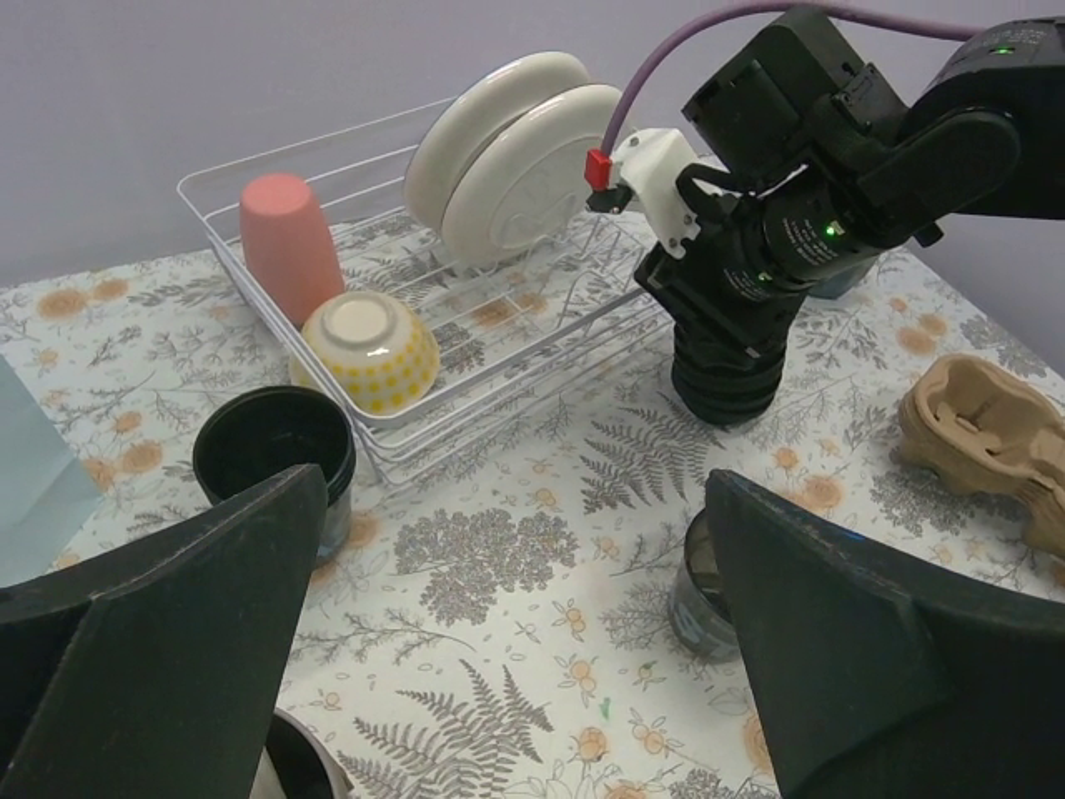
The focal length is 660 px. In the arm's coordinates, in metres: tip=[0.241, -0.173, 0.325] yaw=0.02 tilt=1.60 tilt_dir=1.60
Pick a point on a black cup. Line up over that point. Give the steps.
Black cup: at (275, 428)
Spot straight below the gripper: (452, 779)
Offset right in the picture ~ -0.129 m
Offset up in the picture ~ 0.174 m
Picture right, in the arm's axes = (cos(yaw), sin(yaw)) = (cos(0.02), sin(0.02)) = (1.000, 0.020)
Picture up, in the arm's axes = (-sin(yaw), cos(yaw)) = (-0.020, 1.000)
Move = offset right * picture right + offset up * picture up = -0.129 * (1.000, 0.020) + 0.174 * (-0.020, 1.000) = (-0.132, 0.171) m
Goal = tip + move = (0.241, -0.173) + (-0.132, 0.171) = (0.109, -0.002) m
Distance to move = sqrt((-0.132)**2 + 0.171**2) = 0.216 m
Lined up to begin with (within 0.02 m)? 0.216 >= 0.02, so no
